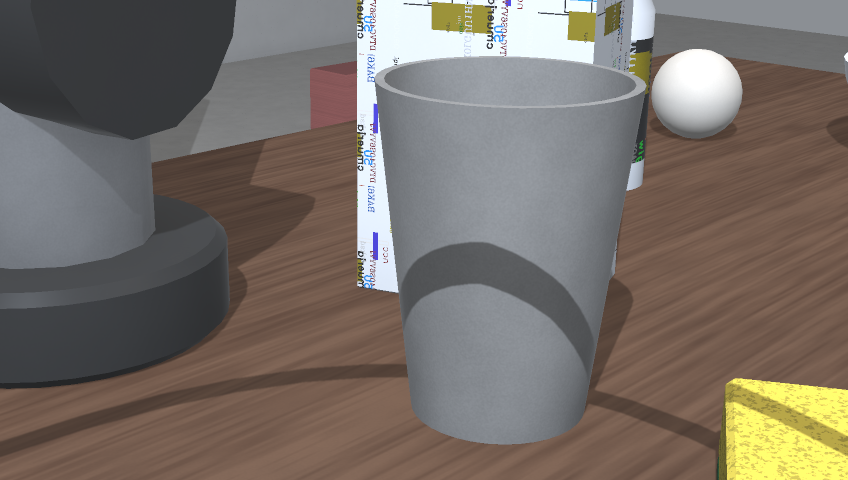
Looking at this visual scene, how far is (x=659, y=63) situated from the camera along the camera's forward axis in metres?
1.031

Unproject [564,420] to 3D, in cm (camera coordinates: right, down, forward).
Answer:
(4.5, 5.8, 38.2)

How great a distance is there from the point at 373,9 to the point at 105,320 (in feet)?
0.520

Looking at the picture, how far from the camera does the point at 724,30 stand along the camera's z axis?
5.348m

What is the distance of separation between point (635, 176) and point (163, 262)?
1.019ft

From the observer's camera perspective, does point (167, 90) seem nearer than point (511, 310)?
No

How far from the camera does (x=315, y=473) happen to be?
1.173ft

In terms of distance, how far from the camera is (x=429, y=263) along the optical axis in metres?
0.360

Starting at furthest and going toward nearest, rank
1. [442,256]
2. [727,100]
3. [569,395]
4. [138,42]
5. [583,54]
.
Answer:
[727,100] → [583,54] → [138,42] → [569,395] → [442,256]

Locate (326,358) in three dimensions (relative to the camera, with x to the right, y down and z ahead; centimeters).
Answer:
(-3.6, 4.3, 43.7)

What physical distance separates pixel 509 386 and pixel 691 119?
16.54 inches

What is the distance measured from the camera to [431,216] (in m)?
0.352

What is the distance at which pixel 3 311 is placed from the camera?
1.299ft

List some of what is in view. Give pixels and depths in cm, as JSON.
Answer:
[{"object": "cup", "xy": [504, 233], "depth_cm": 34.6}]

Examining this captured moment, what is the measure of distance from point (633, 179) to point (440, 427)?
1.007 ft

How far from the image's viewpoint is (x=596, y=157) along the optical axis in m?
0.344

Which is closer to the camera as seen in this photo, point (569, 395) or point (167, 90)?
point (569, 395)

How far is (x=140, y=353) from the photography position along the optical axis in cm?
41.9
